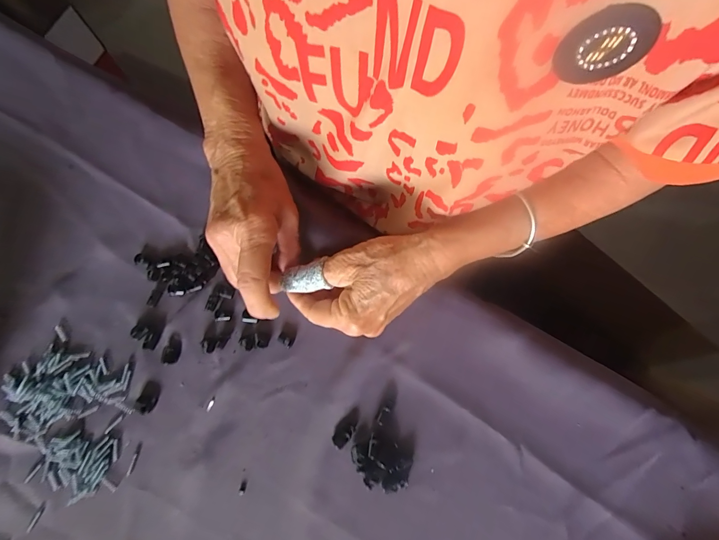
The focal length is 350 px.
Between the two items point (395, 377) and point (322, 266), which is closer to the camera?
point (322, 266)

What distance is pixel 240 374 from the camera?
30.3 centimetres

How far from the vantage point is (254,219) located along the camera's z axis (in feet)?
0.777

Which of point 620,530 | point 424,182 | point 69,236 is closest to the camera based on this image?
point 424,182

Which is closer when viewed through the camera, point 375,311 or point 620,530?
point 375,311

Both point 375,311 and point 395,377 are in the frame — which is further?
point 395,377

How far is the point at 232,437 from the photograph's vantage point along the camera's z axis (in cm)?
29.3

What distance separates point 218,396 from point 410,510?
7.22 inches

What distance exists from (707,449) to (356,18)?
416 mm

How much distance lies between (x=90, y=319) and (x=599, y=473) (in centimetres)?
45.2

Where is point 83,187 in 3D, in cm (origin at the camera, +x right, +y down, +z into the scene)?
(-26.4, -7.9, 33.6)

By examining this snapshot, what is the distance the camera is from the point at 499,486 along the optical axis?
290mm

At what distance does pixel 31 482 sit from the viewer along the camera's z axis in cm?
27.8

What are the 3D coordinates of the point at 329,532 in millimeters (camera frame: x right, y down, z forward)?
(-24, 207, 277)

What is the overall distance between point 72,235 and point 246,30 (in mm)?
256

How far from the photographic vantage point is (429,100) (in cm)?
19.0

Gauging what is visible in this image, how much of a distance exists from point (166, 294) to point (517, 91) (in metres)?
0.308

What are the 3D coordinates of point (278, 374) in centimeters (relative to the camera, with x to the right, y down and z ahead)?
(-7.1, 9.0, 30.4)

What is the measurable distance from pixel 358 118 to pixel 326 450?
25.5 cm

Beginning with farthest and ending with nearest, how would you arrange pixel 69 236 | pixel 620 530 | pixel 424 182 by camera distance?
pixel 69 236, pixel 620 530, pixel 424 182

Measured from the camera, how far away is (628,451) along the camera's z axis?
11.55 inches

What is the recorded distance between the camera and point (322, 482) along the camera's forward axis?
0.284 m

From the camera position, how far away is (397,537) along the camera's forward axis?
0.278m
